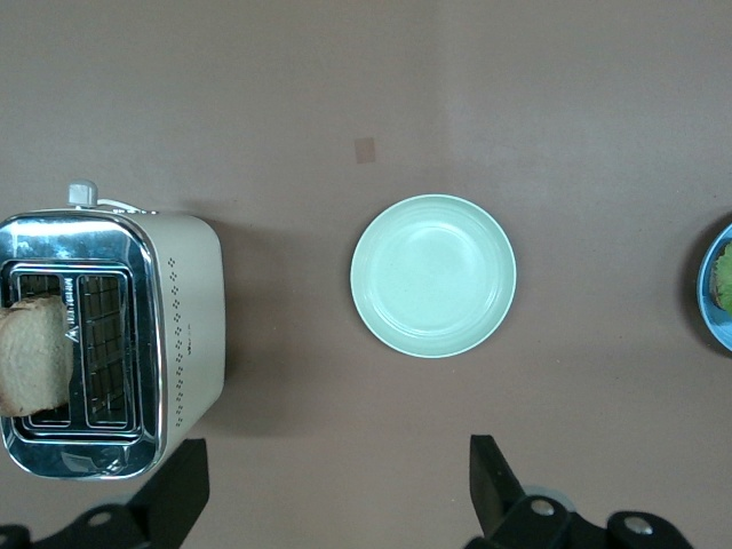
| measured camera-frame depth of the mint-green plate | 54.8 centimetres. |
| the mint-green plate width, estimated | 19.8 centimetres. |
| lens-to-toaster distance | 38.0 centimetres. |
